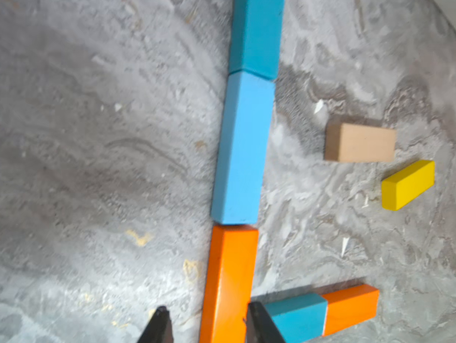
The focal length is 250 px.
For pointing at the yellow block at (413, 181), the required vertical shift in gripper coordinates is down.
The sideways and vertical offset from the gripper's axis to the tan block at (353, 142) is 12 cm right and 1 cm up.
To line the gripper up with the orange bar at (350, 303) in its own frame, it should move 13 cm right and 12 cm down.
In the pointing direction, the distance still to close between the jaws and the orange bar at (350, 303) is 10 cm.
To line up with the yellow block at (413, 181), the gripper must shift right.
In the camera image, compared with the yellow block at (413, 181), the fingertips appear lower.
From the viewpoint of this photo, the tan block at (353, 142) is 21 cm away.
